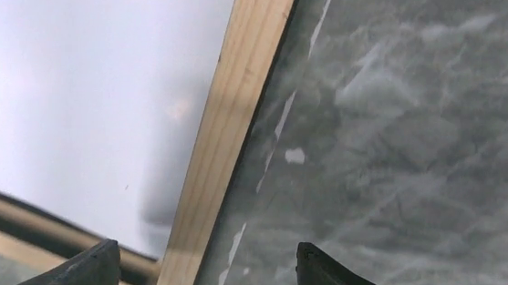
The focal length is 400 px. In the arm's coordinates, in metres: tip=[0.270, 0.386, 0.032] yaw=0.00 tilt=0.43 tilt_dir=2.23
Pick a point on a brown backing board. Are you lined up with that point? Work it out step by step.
Brown backing board: pixel (255, 55)
Where the gripper would land: (209, 242)
Error right in the picture: about 0.015 m
Error up in the picture: about 0.070 m
Picture right, in the arm's axes = (cos(yaw), sin(yaw)) = (cos(0.00), sin(0.00)) = (1.000, 0.000)
Picture up, in the arm's axes = (-sin(yaw), cos(yaw)) = (0.000, 1.000)
Move = error right * picture right + error up * picture up = 0.015 * (1.000, 0.000) + 0.070 * (0.000, 1.000) = (0.015, 0.070) m
Goal = tip + move = (0.270, 0.386) + (0.015, 0.070) = (0.285, 0.456) m
Length of the move = sqrt(0.015^2 + 0.070^2) = 0.072 m
Lined up (within 0.02 m)? 0.072 >= 0.02, so no
